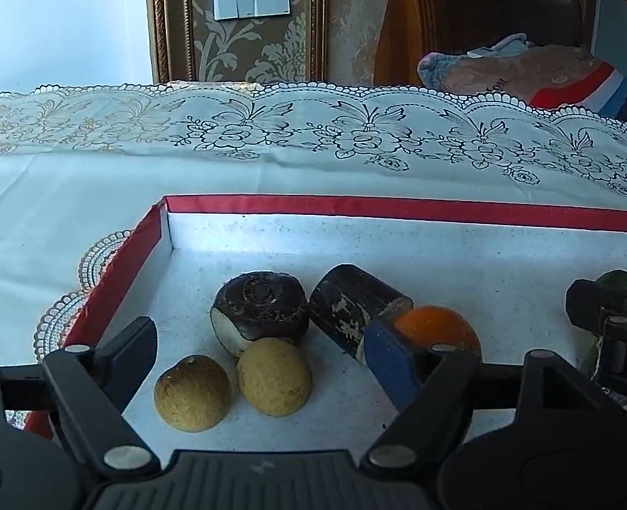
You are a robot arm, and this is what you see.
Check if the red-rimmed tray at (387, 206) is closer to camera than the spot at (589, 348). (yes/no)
no
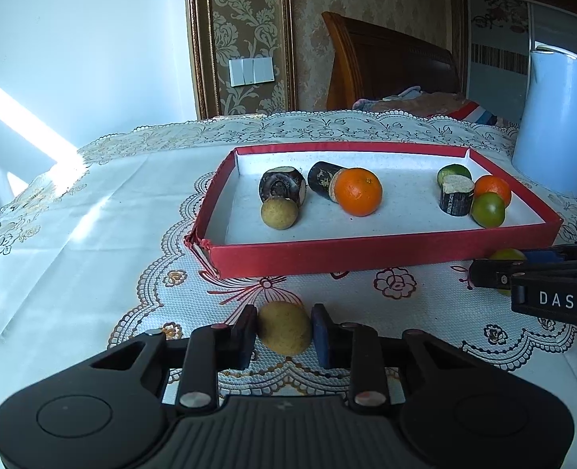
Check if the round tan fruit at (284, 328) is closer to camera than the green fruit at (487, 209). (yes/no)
yes
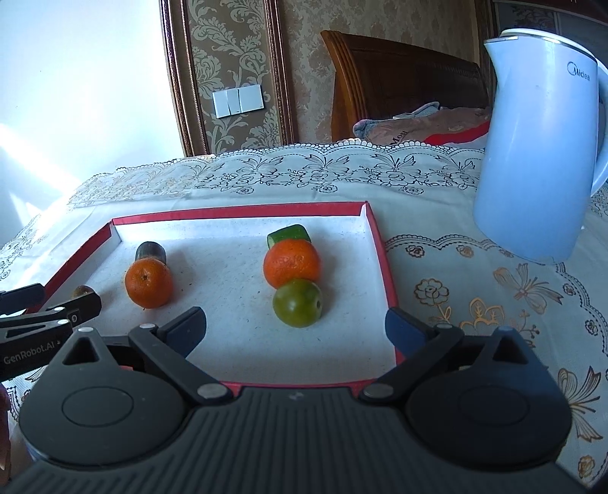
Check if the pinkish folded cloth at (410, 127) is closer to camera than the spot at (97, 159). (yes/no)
no
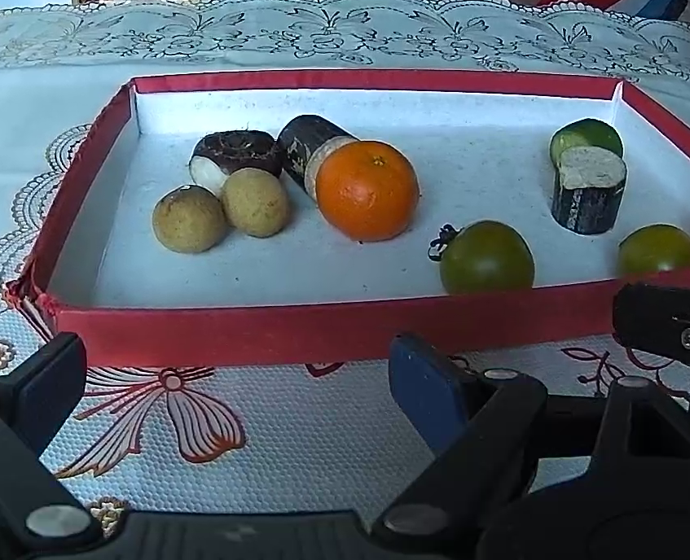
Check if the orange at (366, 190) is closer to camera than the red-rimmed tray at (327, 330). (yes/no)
no
